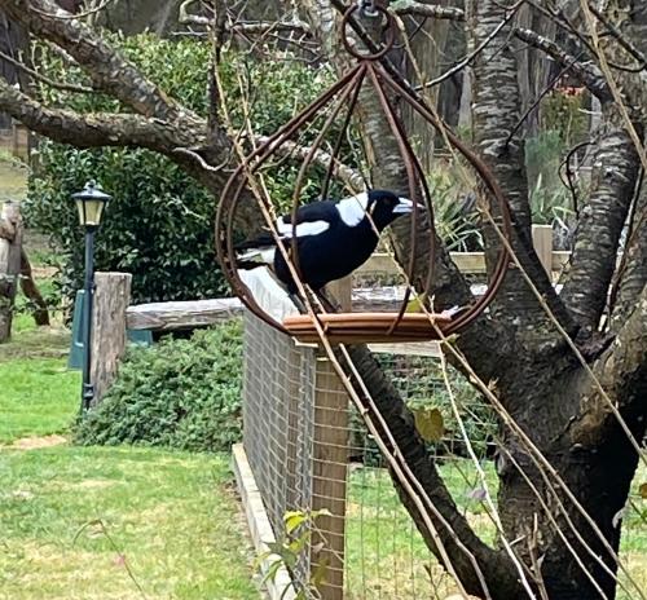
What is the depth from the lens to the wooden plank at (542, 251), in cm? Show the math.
Edge pixels: (549, 224), (549, 278)
Actual span parallel to the image plane ≈ 28.8 cm
Span in pixels = 278 - 224 = 54 px
Focal length ≈ 1390 px
Depth = focal length * actual span / span in pixels = 1390 * 28.8 / 54 = 741.3 cm
